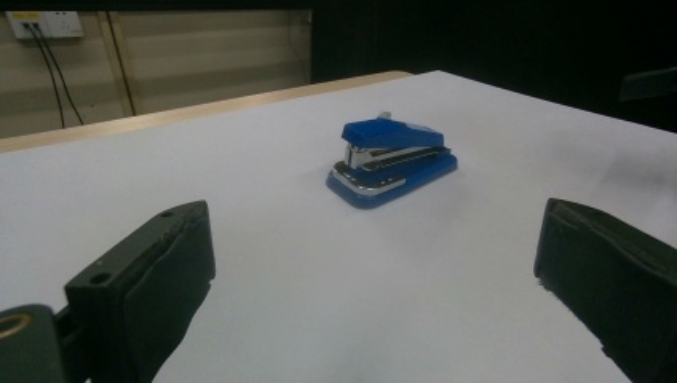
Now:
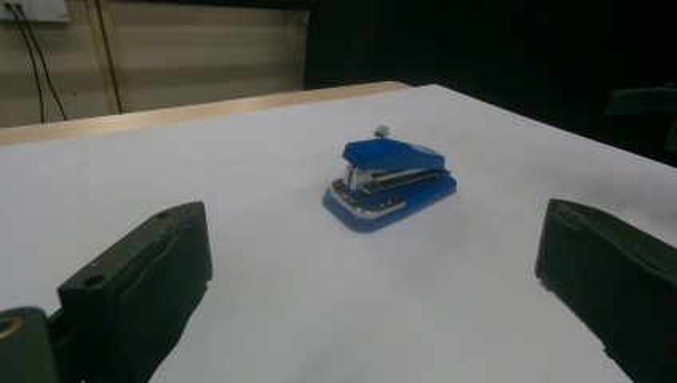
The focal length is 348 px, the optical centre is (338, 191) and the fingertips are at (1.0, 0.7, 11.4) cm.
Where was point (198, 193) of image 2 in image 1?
[208, 184]
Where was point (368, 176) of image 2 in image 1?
[367, 154]
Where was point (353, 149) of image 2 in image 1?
[351, 129]
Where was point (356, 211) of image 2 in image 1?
[358, 189]
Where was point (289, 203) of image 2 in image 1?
[294, 186]
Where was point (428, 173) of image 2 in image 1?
[429, 150]
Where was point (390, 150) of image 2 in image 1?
[388, 129]
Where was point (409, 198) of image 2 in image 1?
[410, 175]
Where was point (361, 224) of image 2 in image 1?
[363, 201]
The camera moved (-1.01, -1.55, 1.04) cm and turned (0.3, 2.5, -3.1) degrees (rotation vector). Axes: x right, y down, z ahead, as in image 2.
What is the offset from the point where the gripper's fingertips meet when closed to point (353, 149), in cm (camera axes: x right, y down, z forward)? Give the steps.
Match in image 1: (351, 129)
Lens distortion: small
With the camera's turn undone = (351, 129) rotated by (-0.3, -2.5, 3.1) degrees = (339, 131)
Disparity in y = 131 - 149 = -18 px
Pixels from centre = 131 - 191 = -60 px
Depth = (focal length · move down - pixels from centre · move ahead) / disparity = (348 · (-1.55) - (-60) · 1.04) / (-18) = (-539.4 - (-62.4)) / (-18) = -477 / (-18) = 26.5 cm
Right of the camera = (x - centre x) · depth / focal length = (353 - 338) · 26.5 / 348 = 1.1 cm
Down from the camera = (y - centre y) · depth / focal length = (149 - 191) · 26.5 / 348 = -3.2 cm
Offset = (right, down, depth) - fingertips = (1.1, -3.2, 26.5) - (1.0, 0.7, 11.4) = (0.1, -3.9, 15.1) cm
Is that point where the fingertips would close? no
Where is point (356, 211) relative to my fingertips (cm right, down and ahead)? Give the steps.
Match in image 1: (358, 189)
Lens distortion: small
With the camera's turn undone = (358, 189) rotated by (-0.3, -2.5, 3.1) degrees = (343, 191)
Disparity in y = 191 - 211 = -20 px
Pixels from centre = 191 - 191 = 0 px
Depth = (focal length · move down - pixels from centre · move ahead) / disparity = (348 · (-1.55) - 0 · 1.04) / (-20) = (-539.4 - 0) / (-20) = -539.4 / (-20) = 27.0 cm
Right of the camera = (x - centre x) · depth / focal length = (356 - 338) · 27.0 / 348 = 1.4 cm
Down from the camera = (y - centre y) · depth / focal length = (211 - 191) · 27.0 / 348 = 1.6 cm
Offset = (right, down, depth) - fingertips = (1.4, 1.6, 27.0) - (1.0, 0.7, 11.4) = (0.4, 0.9, 15.6) cm
Is that point where the fingertips would close? no
